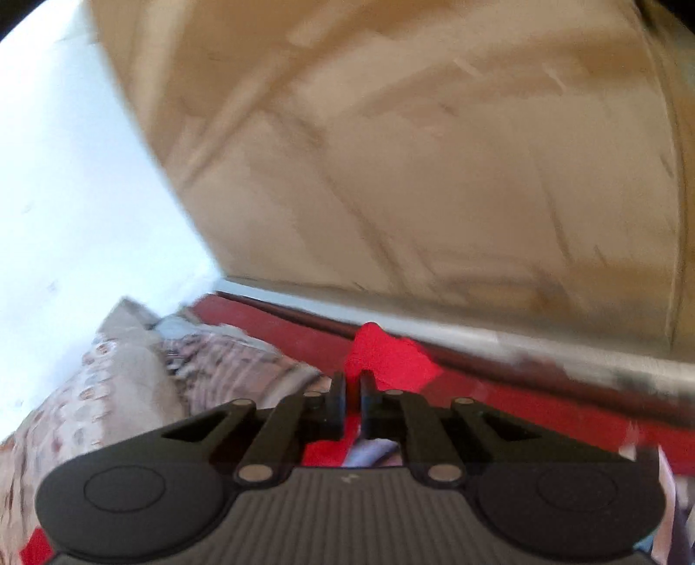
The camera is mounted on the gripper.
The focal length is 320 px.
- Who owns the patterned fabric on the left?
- I can't tell from the photo who owns it.
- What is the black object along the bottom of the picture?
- A gripper
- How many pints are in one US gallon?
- 8 pints
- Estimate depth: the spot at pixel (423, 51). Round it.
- 21 cm.
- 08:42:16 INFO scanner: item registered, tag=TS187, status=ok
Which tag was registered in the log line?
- TS187
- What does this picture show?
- A black gripper is in front of a pile of patterned and red fabric, with a large light brown panel and a pale white area behind it.
